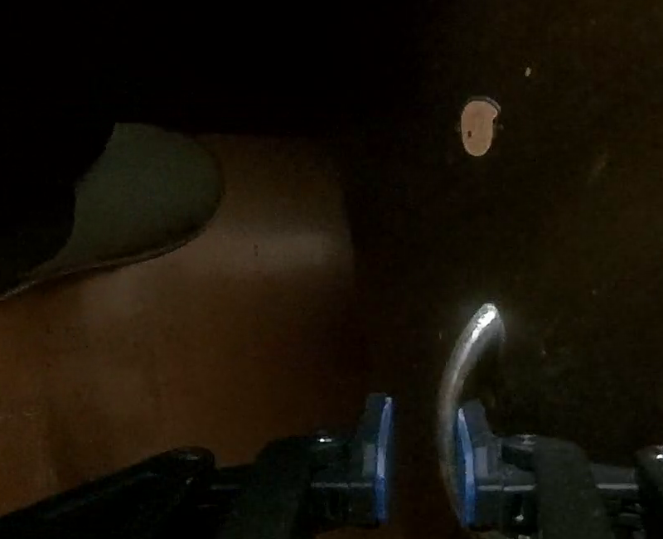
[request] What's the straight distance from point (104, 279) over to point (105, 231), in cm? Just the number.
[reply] 4.8
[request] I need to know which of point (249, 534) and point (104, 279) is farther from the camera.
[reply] point (104, 279)
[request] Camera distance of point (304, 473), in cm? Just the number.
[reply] 8.9
